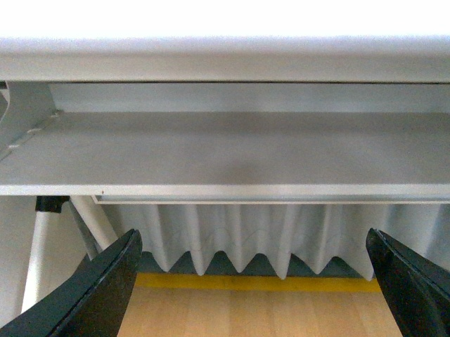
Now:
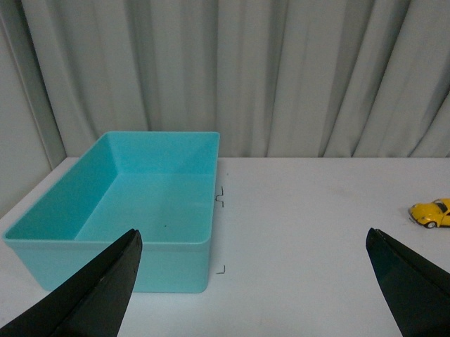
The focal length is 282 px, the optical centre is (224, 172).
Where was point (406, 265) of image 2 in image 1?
on the gripper
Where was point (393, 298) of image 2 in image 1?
on the gripper
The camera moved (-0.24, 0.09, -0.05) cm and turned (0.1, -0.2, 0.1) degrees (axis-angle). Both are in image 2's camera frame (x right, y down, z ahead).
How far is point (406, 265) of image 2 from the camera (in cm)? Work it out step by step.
Match in image 1: it moves with the camera, so can't triangulate
Depth by eye ≈ 8.1 cm
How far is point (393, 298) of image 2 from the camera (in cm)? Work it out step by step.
Match in image 1: it moves with the camera, so can't triangulate
Depth by eye ≈ 8.8 cm
